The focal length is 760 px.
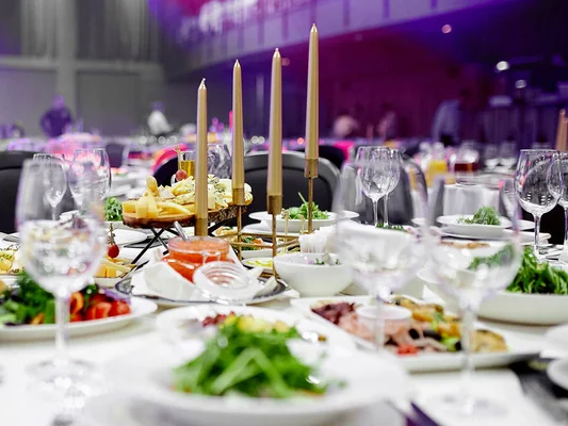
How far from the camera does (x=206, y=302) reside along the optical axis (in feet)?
3.98

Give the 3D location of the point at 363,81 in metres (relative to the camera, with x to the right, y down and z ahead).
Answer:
(1.64, -2.70, 15.64)

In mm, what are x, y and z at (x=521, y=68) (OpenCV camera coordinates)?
(3076, -1869, 9906)

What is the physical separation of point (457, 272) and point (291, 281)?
47 cm

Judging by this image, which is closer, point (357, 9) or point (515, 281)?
point (515, 281)

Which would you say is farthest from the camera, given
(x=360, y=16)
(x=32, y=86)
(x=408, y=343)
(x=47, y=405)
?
(x=32, y=86)

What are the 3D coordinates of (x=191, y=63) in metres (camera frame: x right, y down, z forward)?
(-2.31, -3.73, 18.94)

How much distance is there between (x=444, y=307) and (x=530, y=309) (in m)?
0.15

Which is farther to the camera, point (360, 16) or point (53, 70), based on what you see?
point (53, 70)

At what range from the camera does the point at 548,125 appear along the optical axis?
363 inches

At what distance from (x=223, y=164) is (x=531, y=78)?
8.42m

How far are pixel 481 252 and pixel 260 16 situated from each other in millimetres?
14871

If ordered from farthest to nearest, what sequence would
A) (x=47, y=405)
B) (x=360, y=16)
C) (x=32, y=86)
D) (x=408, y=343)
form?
(x=32, y=86) > (x=360, y=16) > (x=408, y=343) > (x=47, y=405)

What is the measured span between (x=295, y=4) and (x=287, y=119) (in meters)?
6.20

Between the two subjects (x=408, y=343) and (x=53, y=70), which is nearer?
(x=408, y=343)

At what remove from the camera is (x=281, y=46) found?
14251mm

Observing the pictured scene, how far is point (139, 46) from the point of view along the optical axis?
1984cm

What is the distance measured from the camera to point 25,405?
2.72 feet

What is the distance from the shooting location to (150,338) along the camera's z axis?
3.64 feet

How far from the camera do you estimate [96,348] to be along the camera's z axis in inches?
41.2

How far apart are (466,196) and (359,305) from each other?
0.80 metres

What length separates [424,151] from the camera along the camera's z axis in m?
7.81

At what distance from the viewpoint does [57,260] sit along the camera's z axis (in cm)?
89
